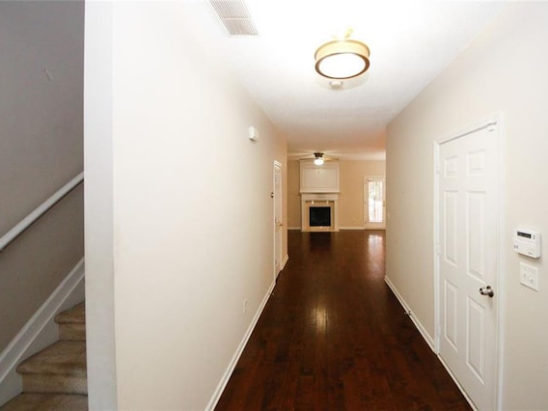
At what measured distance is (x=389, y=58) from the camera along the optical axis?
6.56ft

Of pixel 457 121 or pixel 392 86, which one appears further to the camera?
pixel 392 86

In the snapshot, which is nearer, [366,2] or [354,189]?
[366,2]

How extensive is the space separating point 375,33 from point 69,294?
297cm

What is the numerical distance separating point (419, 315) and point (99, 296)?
10.2ft

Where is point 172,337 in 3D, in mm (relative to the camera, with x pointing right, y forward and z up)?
(-533, 1329, -694)

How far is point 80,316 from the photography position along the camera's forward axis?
6.07ft

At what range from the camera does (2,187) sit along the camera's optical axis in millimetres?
1644

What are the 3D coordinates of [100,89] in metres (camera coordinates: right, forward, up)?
(-0.63, 0.93, 0.43)

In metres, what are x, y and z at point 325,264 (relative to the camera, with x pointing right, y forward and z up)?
(1.14, 5.43, -1.30)

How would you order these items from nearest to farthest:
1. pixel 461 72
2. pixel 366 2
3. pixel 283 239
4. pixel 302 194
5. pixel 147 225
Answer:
pixel 147 225 < pixel 366 2 < pixel 461 72 < pixel 283 239 < pixel 302 194

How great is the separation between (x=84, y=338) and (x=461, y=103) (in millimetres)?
3364

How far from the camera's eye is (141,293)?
1094mm

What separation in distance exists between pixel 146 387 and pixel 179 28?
181cm

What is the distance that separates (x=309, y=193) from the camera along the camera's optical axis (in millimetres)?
9643

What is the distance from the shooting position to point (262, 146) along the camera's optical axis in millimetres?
3477

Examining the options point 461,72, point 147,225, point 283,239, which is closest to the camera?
point 147,225

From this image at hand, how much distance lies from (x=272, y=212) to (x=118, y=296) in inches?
125

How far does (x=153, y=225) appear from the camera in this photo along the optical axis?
118 centimetres

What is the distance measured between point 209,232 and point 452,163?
2.05 metres

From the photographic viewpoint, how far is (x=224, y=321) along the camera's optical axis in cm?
206

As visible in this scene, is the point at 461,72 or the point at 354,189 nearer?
the point at 461,72

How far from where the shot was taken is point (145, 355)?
1.12 meters
